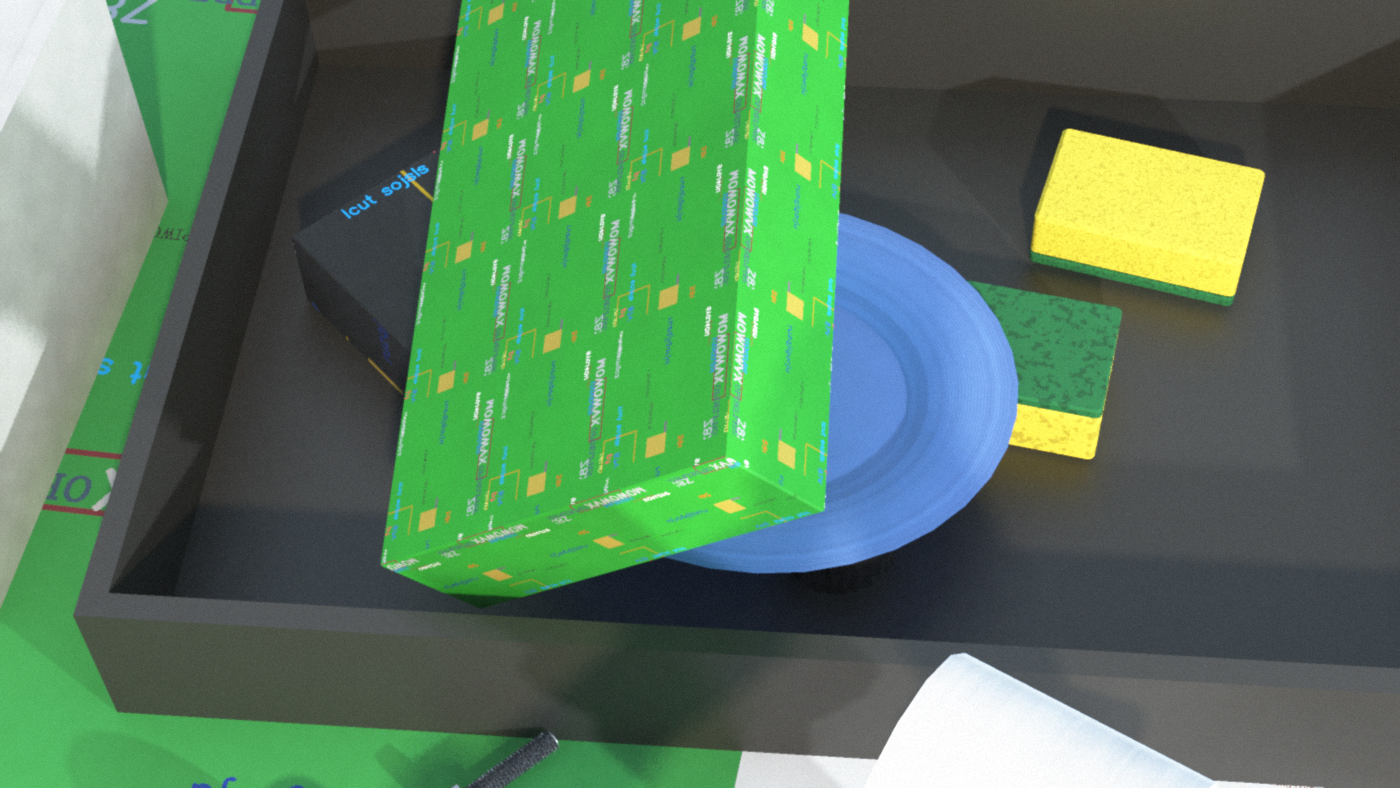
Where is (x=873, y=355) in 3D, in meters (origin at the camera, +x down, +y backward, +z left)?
(-0.017, -0.983, -0.077)

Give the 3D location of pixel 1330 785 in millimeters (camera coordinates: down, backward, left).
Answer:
(157, -894, -253)

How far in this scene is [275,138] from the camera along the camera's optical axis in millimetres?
1090

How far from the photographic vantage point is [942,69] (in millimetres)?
1133

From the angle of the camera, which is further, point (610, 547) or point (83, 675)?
point (83, 675)

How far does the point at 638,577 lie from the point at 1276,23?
424mm

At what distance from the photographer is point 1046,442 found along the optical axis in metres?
0.992

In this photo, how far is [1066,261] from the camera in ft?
3.483

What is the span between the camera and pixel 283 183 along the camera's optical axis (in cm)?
110.9

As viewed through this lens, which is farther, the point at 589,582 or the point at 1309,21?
the point at 1309,21

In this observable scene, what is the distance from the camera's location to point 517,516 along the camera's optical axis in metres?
0.825

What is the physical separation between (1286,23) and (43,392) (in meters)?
0.614

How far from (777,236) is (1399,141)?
0.442 meters

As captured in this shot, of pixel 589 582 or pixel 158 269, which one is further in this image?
pixel 158 269

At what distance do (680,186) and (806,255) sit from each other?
54mm

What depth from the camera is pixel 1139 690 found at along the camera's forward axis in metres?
0.850

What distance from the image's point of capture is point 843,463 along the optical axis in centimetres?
93.9

